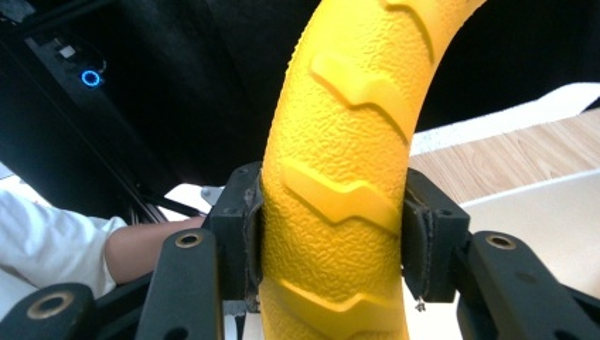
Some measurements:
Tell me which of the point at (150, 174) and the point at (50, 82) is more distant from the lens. The point at (150, 174)
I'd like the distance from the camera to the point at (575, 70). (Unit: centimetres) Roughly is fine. 114 cm
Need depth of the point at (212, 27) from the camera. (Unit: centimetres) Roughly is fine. 105 cm
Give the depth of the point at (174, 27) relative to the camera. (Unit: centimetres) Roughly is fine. 106 cm
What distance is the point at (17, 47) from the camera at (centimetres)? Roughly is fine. 105 cm
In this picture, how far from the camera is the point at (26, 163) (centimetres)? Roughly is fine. 109 cm
